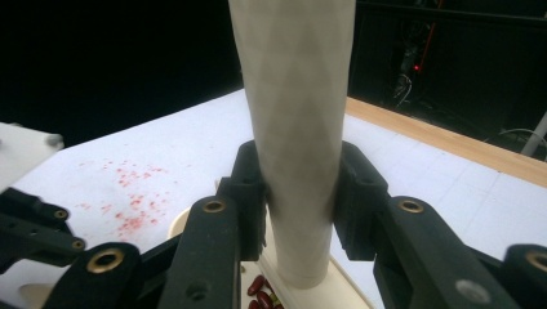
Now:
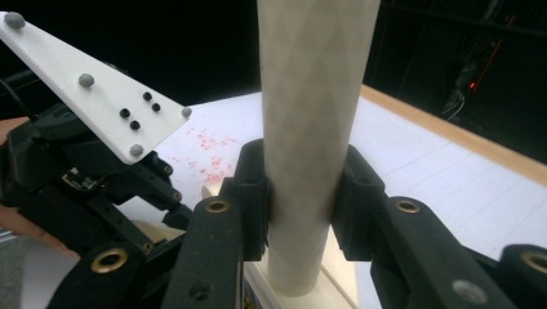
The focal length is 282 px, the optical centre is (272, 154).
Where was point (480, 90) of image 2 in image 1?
[424, 72]
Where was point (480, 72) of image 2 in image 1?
[421, 55]
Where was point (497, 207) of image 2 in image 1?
[450, 201]
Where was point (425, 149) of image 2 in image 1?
[372, 146]
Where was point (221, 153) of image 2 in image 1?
[145, 187]
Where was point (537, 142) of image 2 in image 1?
[479, 114]
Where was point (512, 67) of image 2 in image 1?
[448, 47]
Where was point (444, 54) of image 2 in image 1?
[386, 41]
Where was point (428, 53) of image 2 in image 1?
[371, 42]
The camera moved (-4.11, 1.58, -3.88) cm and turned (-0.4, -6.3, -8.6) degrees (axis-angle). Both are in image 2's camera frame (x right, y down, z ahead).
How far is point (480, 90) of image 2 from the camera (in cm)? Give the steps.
Same point in image 1: (424, 72)
Lens distortion: small
With the camera's turn undone = (424, 72) rotated by (0.4, 6.3, 8.6) degrees = (479, 92)
Shift in y = 92 - 90 = 2 px, too small to triangulate
Estimated depth ≈ 165.7 cm
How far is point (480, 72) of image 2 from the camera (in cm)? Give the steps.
Same point in image 1: (421, 55)
Lens distortion: small
With the camera's turn undone = (421, 55) rotated by (0.4, 6.3, 8.6) degrees = (478, 73)
Shift in x = 478 - 480 = -2 px, too small to triangulate
Estimated depth ≈ 163.5 cm
